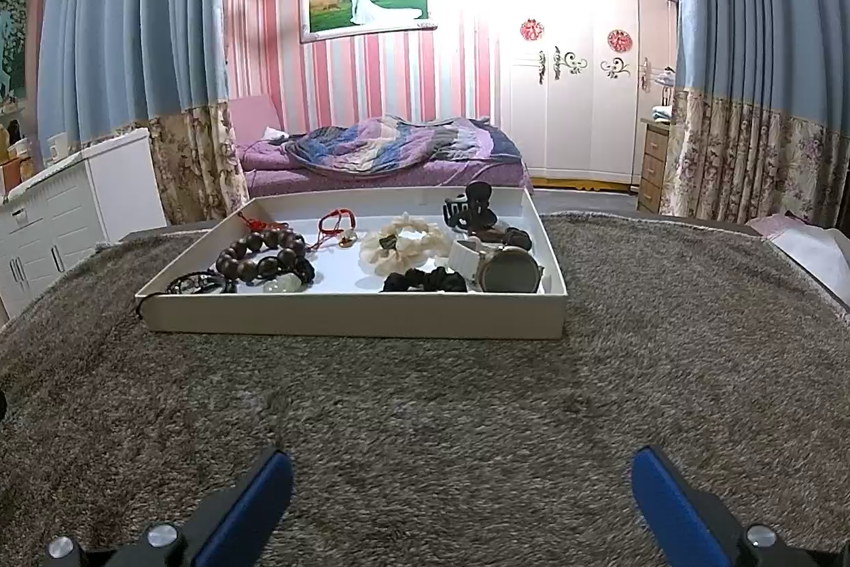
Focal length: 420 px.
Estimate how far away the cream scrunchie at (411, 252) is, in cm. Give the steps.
Real size ≈ 7.2 cm
Edge pixels: (361, 259), (440, 229)
Apparent size = √((440 − 361)² + (259 − 229)²) = 85 px
Depth = focal length × real size / apparent size = 420 × 7.2 / 85 = 35.6 cm
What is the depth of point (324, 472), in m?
0.181
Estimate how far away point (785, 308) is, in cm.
29.8
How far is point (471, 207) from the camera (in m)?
0.397
